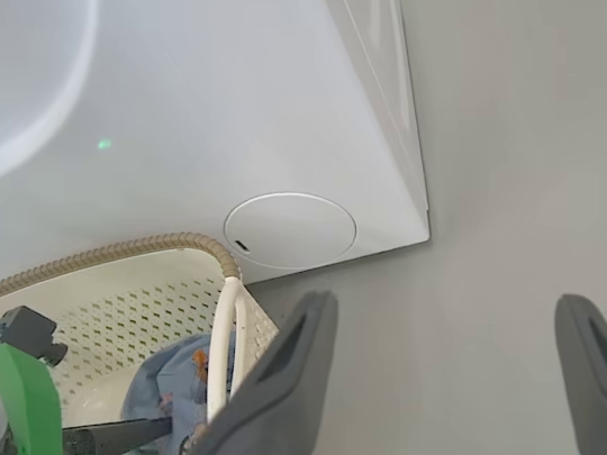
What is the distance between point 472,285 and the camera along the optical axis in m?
0.447

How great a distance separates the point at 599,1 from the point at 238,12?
489 mm

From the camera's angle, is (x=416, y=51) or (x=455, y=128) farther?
(x=416, y=51)

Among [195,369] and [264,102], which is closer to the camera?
[264,102]

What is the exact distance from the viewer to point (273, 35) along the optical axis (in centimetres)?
31.5

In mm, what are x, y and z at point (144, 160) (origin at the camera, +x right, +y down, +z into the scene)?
(-103, -45, 398)

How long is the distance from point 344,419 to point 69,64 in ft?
1.007

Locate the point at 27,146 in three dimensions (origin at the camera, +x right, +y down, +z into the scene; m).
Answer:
(-0.177, -0.054, 0.407)

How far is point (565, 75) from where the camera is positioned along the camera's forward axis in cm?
53.8

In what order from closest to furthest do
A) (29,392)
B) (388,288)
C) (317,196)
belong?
(29,392) < (317,196) < (388,288)

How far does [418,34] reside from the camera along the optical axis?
0.694 m

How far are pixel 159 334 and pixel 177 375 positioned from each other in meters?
0.069

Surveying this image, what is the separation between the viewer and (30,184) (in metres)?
0.425

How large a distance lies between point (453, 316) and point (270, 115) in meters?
0.217

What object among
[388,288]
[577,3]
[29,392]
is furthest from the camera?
[577,3]

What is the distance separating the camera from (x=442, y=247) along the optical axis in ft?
1.582

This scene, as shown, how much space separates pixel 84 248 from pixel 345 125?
240mm

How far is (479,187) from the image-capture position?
0.504m

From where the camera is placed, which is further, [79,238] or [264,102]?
[79,238]

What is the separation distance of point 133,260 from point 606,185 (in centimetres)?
39.4

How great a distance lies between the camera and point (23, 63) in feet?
1.183

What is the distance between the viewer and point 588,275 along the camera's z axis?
1.317 feet

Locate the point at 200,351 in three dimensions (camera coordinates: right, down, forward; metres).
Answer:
(-0.077, 0.096, 0.459)
